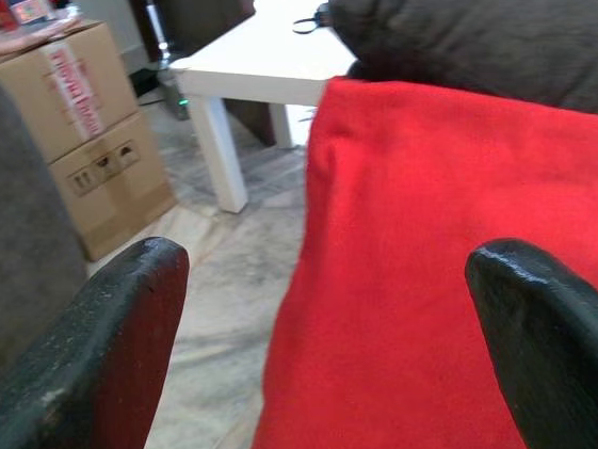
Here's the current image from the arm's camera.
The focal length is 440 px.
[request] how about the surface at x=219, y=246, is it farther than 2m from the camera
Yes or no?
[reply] no
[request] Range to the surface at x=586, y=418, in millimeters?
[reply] around 62mm
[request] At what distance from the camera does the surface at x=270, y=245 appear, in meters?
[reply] around 0.896m
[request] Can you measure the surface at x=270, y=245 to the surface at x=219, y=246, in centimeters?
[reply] around 11.0cm
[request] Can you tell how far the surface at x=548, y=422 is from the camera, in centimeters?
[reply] around 7.0cm
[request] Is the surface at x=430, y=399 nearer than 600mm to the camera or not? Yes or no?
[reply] yes
